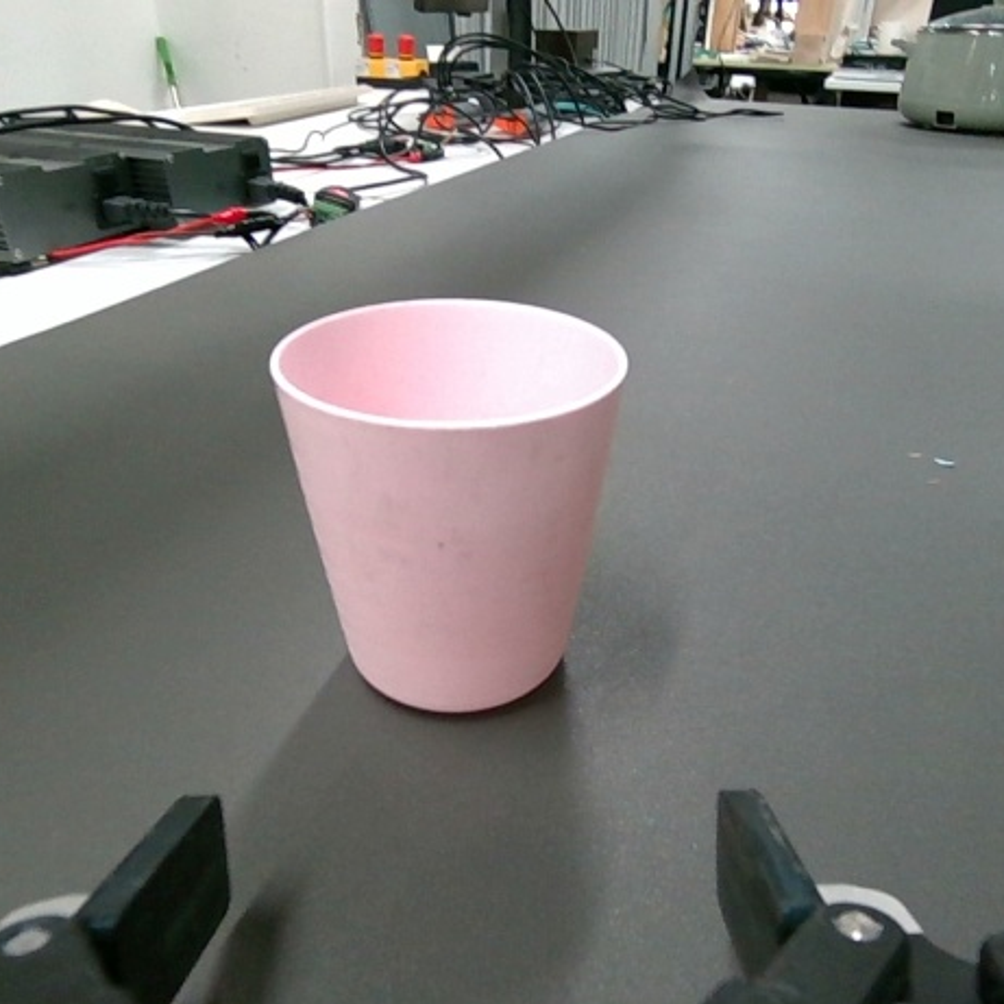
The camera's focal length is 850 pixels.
From the image, the width of the cup is estimated at 6.5 centimetres.
A ruler laid along the cup would read about 10.0 centimetres.
The z-distance from the camera to the cup is 16.3 centimetres.
